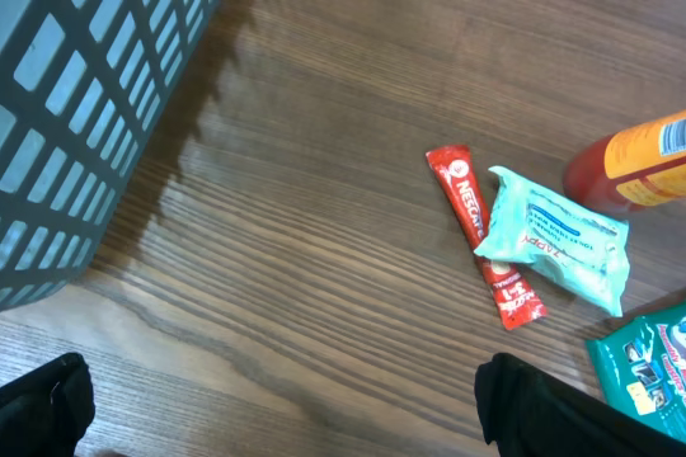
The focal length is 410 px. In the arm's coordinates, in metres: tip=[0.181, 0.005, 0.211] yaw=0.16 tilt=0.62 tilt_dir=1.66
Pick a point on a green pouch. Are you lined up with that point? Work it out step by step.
Green pouch: at (643, 357)
Where the gripper would land if lowered straight down: (274, 319)
Gap right in the image ≈ 0.283 m
Gap up in the image ≈ -0.025 m
Image right, in the arm's axes = (cos(yaw), sin(yaw)) = (cos(0.16), sin(0.16)) = (0.987, 0.159)
Image up, in the arm's axes = (-sin(yaw), cos(yaw)) = (-0.159, 0.987)
Move = gap right × image right + gap up × image up = 0.283 × (0.987, 0.159) + (-0.025) × (-0.159, 0.987) = (0.283, 0.020) m
Goal = tip + move = (0.181, 0.005) + (0.283, 0.020) = (0.464, 0.025) m
Length of the move = √(0.283² + 0.020²) = 0.284 m
Lined up (within 0.02 m)? 0.284 ≥ 0.02, so no
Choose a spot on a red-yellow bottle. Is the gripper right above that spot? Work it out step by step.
Red-yellow bottle: at (633, 172)
Where the gripper would land if lowered straight down: (274, 319)
Gap right in the image ≈ 0.246 m
Gap up in the image ≈ 0.106 m
Image right, in the arm's axes = (cos(yaw), sin(yaw)) = (cos(0.16), sin(0.16)) = (0.987, 0.159)
Image up, in the arm's axes = (-sin(yaw), cos(yaw)) = (-0.159, 0.987)
Move = gap right × image right + gap up × image up = 0.246 × (0.987, 0.159) + 0.106 × (-0.159, 0.987) = (0.226, 0.144) m
Goal = tip + move = (0.181, 0.005) + (0.226, 0.144) = (0.407, 0.149) m
Length of the move = √(0.226² + 0.144²) = 0.268 m
Lined up (within 0.02 m)? 0.268 ≥ 0.02, so no
